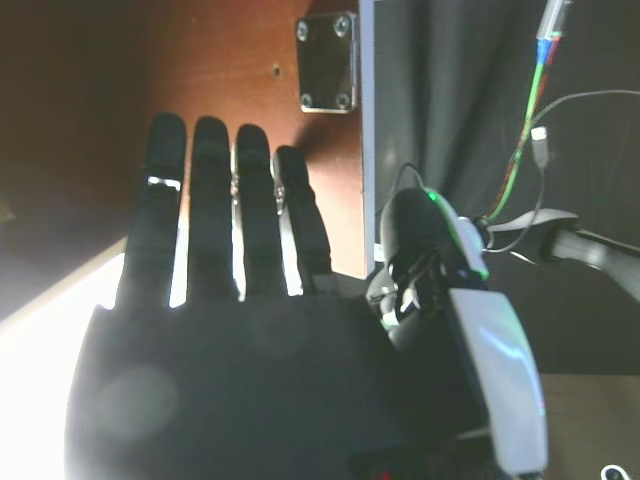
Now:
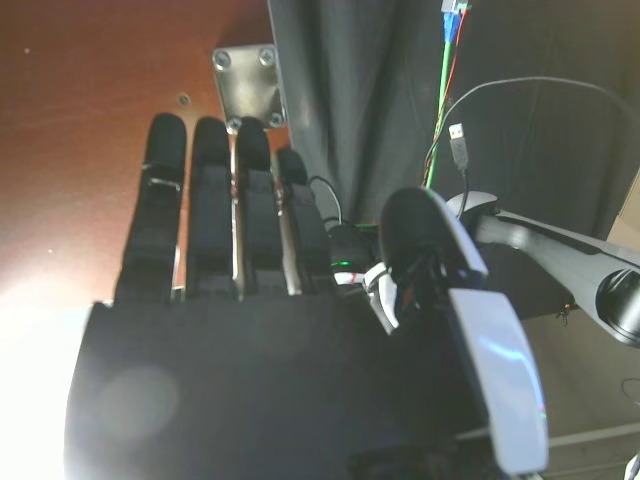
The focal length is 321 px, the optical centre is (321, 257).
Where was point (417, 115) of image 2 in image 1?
[506, 142]
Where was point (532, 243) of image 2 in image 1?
[610, 261]
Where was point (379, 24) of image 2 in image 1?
[479, 57]
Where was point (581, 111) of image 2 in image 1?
out of view
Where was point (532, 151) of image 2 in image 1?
[624, 191]
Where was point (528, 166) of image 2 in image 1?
[618, 206]
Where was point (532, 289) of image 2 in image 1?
[611, 343]
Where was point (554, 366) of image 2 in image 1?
[629, 438]
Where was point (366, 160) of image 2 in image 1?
[450, 178]
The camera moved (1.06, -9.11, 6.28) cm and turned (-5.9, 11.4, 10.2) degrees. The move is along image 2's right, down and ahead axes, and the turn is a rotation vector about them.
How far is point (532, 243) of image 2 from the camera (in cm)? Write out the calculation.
In image 1: (610, 261)
Lens distortion: too large to triangulate
Depth ≈ 44.9 cm
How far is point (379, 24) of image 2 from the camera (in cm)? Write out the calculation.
In image 1: (479, 57)
Lens distortion: too large to triangulate
Depth ≈ 58.2 cm
